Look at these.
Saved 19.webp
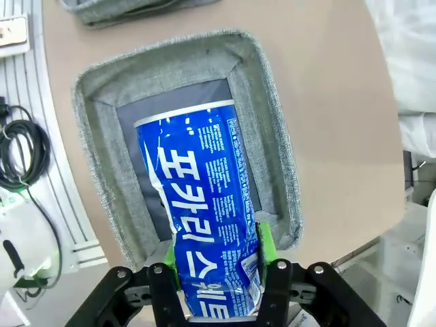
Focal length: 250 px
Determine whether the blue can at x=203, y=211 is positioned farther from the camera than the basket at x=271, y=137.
no
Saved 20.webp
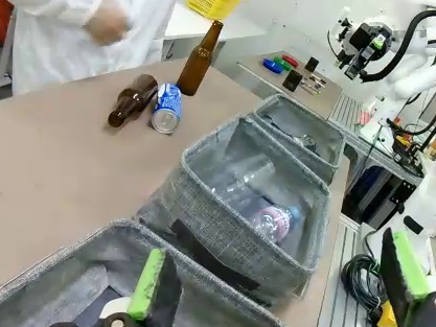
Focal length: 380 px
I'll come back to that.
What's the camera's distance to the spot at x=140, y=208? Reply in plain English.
Its depth is about 52.6cm.
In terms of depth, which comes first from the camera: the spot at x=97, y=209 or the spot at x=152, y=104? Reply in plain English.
The spot at x=97, y=209, it seems.
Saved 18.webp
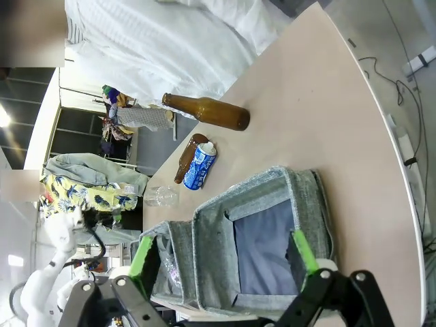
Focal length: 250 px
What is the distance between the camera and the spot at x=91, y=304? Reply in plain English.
The camera is 7.8cm from the spot at x=91, y=304.
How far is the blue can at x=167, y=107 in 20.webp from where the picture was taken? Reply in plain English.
It's roughly 70.3cm from the lens.
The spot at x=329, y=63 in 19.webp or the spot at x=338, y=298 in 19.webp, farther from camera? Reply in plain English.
The spot at x=329, y=63 in 19.webp is farther.
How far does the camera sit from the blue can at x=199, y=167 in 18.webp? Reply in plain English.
The depth is 63.9cm.
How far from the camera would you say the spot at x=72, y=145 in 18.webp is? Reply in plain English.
Close to 503.8cm.
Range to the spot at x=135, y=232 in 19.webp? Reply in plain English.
Depth: 32.2cm.
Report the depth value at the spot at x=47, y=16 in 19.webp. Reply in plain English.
About 27.1cm.
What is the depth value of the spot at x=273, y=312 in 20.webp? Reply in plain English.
Roughly 47.8cm.
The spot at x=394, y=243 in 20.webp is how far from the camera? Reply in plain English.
Approximately 12.1cm.
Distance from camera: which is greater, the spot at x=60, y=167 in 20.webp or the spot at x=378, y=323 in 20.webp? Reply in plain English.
The more distant is the spot at x=378, y=323 in 20.webp.
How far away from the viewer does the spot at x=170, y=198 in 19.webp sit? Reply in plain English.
The camera is 10.4cm from the spot at x=170, y=198 in 19.webp.
